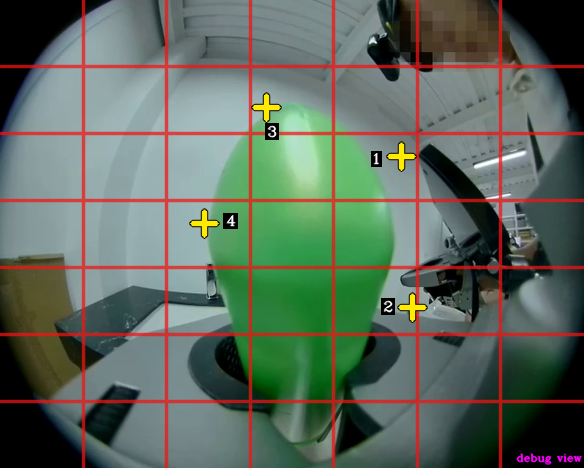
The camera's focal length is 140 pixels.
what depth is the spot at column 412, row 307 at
Roughly 119.0 centimetres from the viewpoint.

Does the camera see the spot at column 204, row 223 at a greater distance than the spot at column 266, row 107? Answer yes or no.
No

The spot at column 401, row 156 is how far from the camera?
It's about 122.3 centimetres away.

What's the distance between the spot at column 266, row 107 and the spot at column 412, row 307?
About 237.2 centimetres, straight-line.

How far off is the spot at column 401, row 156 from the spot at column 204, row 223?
I'd say 197.4 centimetres.

